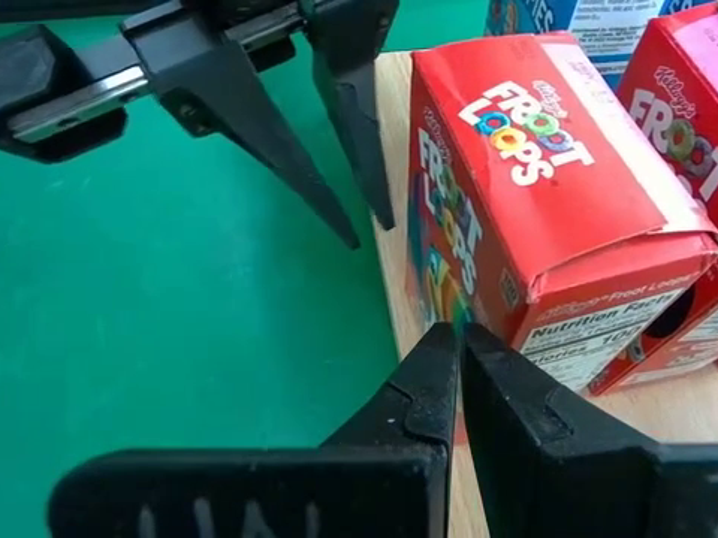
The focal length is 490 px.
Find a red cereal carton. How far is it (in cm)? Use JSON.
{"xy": [564, 236], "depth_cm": 8.8}
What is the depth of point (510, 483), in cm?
6.9
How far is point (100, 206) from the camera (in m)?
0.288
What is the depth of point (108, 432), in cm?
22.2
